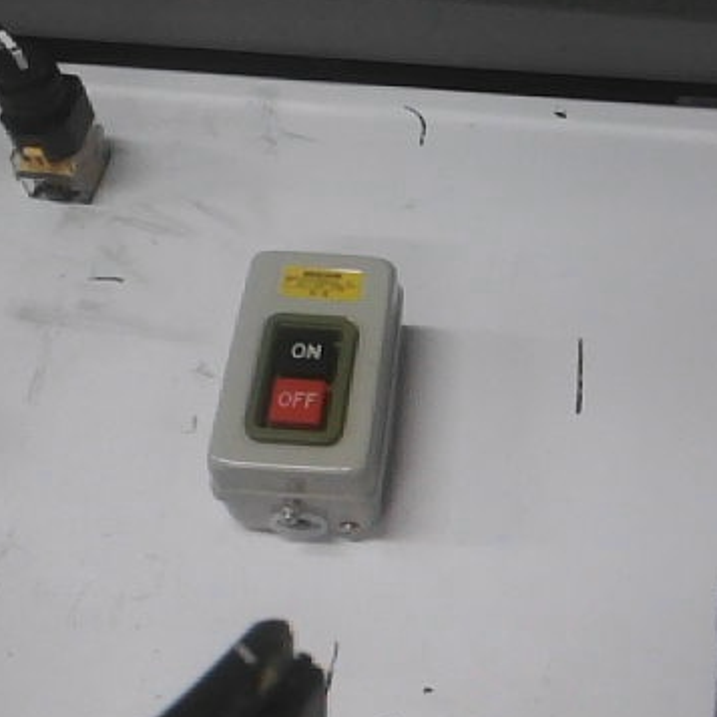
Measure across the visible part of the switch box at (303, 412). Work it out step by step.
True size ~ 10.5 cm
Endpoints: (288, 535), (324, 256)
Apparent size = sqrt((324 - 288)**2 + (535 - 256)**2) = 281 px
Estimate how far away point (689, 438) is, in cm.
39.8
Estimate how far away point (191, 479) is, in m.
0.381
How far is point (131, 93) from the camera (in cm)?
48.6
